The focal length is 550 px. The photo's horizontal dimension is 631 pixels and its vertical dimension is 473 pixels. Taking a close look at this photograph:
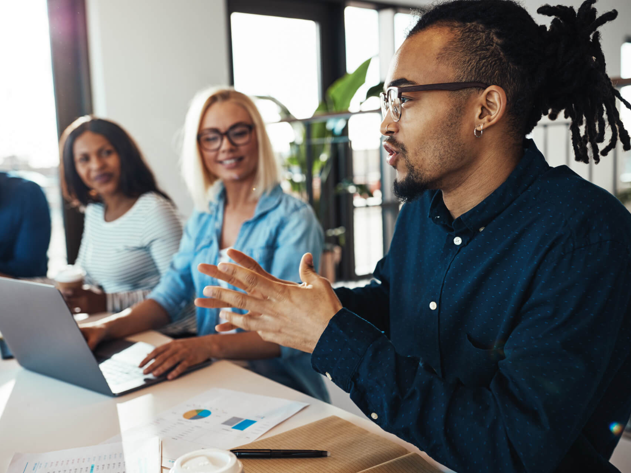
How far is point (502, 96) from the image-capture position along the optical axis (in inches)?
35.6

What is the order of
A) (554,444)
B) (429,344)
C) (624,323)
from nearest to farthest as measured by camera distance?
(554,444), (624,323), (429,344)

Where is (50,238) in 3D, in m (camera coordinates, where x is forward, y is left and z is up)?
(2.60, 1.23, -0.01)

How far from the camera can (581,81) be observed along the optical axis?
36.8 inches

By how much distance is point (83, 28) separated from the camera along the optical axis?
3300 mm

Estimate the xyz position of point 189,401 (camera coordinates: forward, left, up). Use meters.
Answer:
(1.06, 0.24, -0.31)

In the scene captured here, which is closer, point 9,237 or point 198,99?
point 198,99

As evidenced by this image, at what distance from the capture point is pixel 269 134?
1884 mm

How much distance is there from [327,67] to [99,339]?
3.53 m

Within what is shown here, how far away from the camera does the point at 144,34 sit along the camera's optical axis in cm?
341

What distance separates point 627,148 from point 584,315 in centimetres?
48

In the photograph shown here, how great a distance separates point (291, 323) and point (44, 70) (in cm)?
310

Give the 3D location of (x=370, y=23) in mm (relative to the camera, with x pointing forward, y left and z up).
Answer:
(4604, -455, 1771)

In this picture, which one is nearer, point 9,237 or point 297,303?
point 297,303

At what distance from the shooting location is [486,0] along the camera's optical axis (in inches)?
36.9

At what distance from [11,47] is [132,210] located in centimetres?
166

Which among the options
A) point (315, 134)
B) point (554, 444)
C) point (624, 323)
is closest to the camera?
point (554, 444)

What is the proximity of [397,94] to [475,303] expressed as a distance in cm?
37

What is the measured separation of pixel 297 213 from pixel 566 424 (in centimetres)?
110

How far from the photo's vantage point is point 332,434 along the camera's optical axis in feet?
2.90

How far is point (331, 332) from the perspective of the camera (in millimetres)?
817

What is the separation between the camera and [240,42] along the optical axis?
4.02 metres
